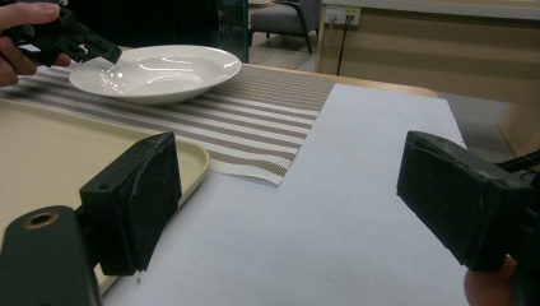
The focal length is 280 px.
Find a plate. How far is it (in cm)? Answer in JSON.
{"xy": [156, 70], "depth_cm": 42.4}
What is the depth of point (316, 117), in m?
0.33
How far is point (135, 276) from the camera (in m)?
0.16
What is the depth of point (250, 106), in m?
0.35
